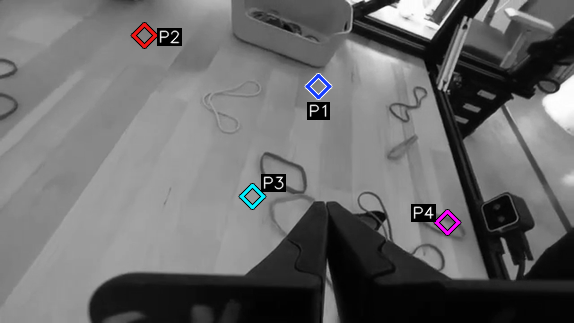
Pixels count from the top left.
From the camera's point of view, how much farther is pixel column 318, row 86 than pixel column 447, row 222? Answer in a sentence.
In this image, pixel column 318, row 86 is behind pixel column 447, row 222 by roughly 96 millimetres.
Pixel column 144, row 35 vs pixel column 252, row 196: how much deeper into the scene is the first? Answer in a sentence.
In this image, pixel column 144, row 35 is behind pixel column 252, row 196 by roughly 106 millimetres.
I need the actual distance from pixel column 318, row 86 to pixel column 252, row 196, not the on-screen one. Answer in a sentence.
The segment joining pixel column 318, row 86 and pixel column 252, row 196 has a length of 247 millimetres.
